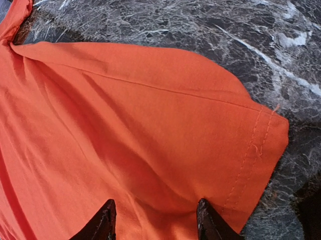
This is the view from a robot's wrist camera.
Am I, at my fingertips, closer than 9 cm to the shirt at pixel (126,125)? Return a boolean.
true

